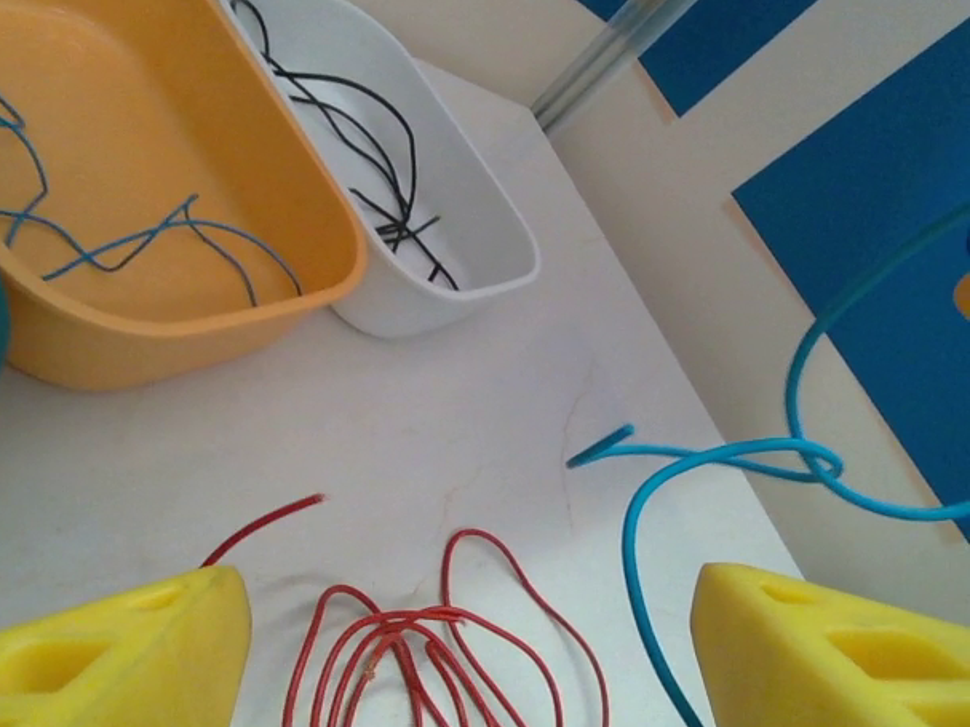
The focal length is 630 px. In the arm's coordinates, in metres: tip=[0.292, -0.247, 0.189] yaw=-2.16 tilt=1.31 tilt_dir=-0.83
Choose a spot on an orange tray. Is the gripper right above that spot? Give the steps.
Orange tray: at (187, 341)
Going straight down, the gripper lands: below the image
Offset right in the image ≈ -0.036 m
Offset up in the image ≈ 0.119 m
Image right, in the arm's axes = (cos(yaw), sin(yaw)) = (cos(-2.16), sin(-2.16)) = (-0.556, -0.831)
Image up, in the arm's axes = (-sin(yaw), cos(yaw)) = (0.831, -0.556)
Move = offset right * image right + offset up * image up = -0.036 * (-0.556, -0.831) + 0.119 * (0.831, -0.556) = (0.119, -0.036) m
Target = tip + move = (0.292, -0.247) + (0.119, -0.036) = (0.411, -0.283) m
Length of the move = sqrt(0.119^2 + (-0.036)^2) = 0.124 m
Lined up (within 0.02 m)? 0.124 >= 0.02, so no
